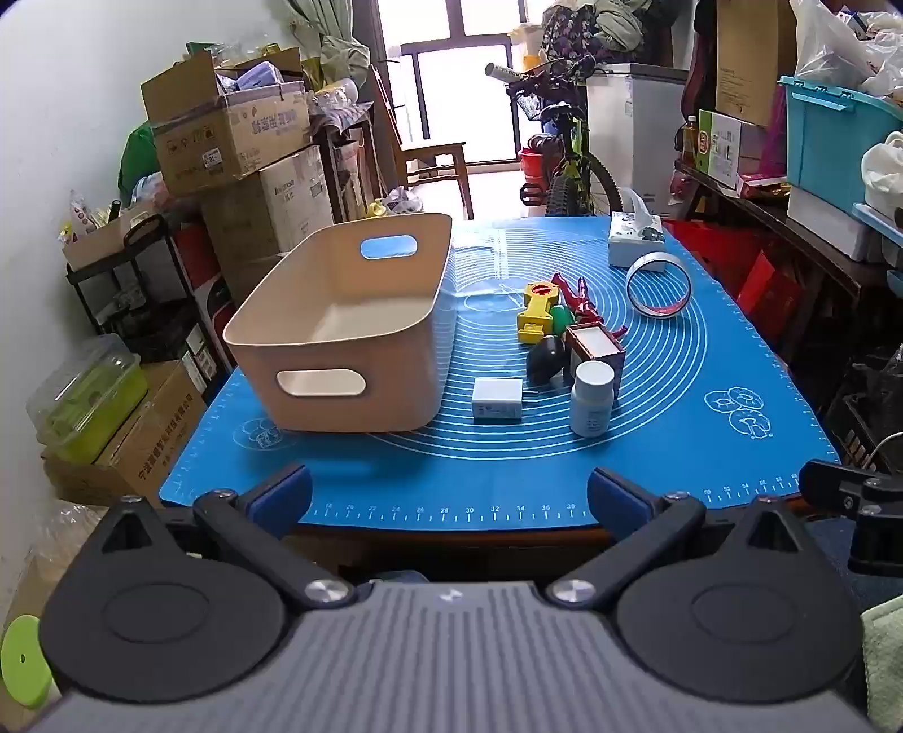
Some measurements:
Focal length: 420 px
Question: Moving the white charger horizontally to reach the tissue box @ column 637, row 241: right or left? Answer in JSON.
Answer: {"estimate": "right"}

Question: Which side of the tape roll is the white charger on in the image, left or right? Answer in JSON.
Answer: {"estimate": "left"}

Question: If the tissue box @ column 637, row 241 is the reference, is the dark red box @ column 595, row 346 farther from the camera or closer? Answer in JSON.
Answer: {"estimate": "closer"}

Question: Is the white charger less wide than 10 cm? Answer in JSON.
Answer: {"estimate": true}

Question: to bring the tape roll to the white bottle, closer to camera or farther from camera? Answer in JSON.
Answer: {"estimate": "closer"}

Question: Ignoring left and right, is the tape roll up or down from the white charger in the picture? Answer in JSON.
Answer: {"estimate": "up"}

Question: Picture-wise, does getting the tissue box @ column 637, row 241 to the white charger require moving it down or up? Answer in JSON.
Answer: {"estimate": "down"}

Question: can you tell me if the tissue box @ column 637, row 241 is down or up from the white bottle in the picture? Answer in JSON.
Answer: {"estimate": "up"}

